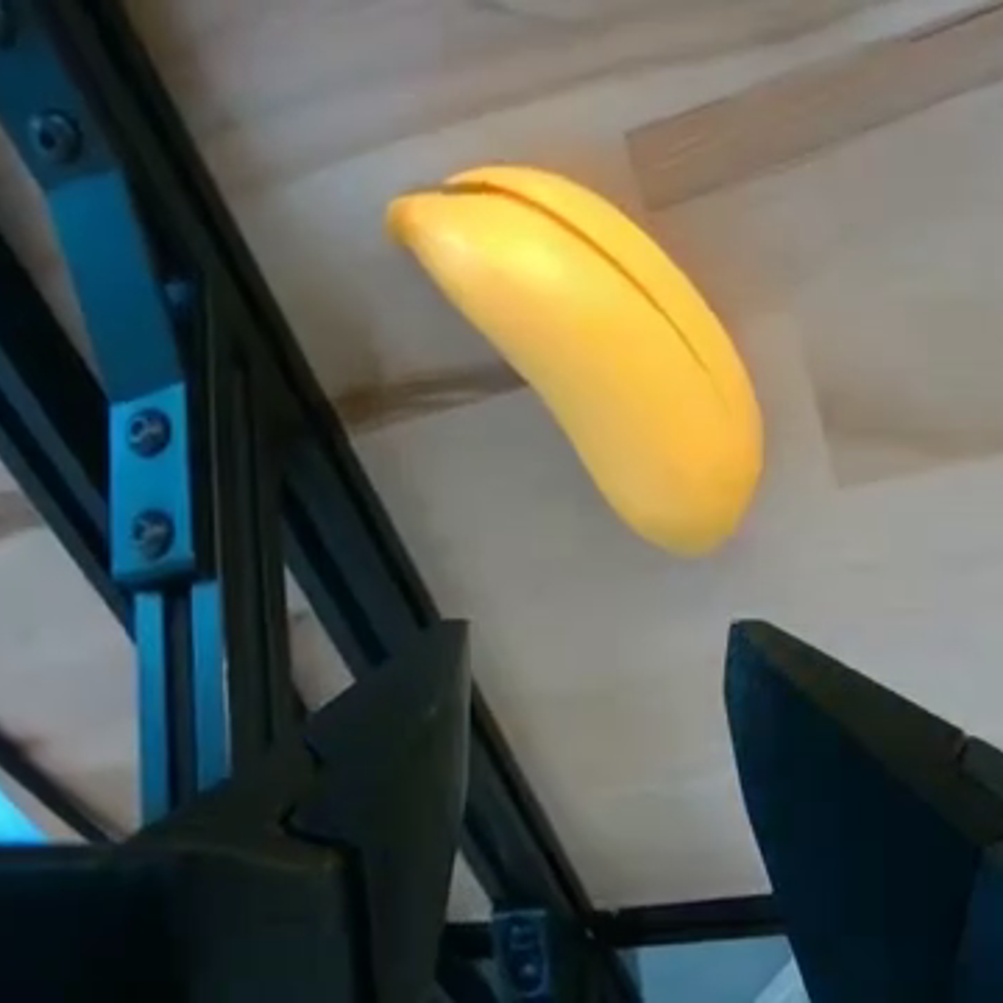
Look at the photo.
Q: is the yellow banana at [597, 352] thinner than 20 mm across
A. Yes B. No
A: B. No
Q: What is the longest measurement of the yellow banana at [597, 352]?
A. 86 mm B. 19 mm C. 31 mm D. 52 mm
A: A. 86 mm
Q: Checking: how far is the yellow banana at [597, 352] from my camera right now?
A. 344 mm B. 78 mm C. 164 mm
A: C. 164 mm
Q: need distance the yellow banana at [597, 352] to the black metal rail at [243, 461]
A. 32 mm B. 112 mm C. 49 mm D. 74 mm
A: D. 74 mm
